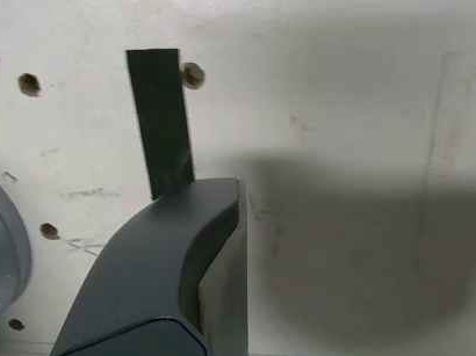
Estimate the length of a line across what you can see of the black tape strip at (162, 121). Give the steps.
True size ≈ 1.9 cm
Opposite edges: (139, 125), (186, 119)
Size in pixels = sqrt((186 - 139)^2 + (125 - 119)^2) = 47 px
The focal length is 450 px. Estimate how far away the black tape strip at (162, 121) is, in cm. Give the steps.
Distance from the camera = focal length * true size / size in pixels = 450 * 1.9 / 47 = 18.2 cm
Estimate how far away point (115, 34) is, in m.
0.164
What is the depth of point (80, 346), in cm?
7.3
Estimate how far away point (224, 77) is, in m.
0.167
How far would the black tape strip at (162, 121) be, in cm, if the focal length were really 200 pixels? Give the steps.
Distance from the camera = focal length * true size / size in pixels = 200 * 1.9 / 47 = 8.1 cm
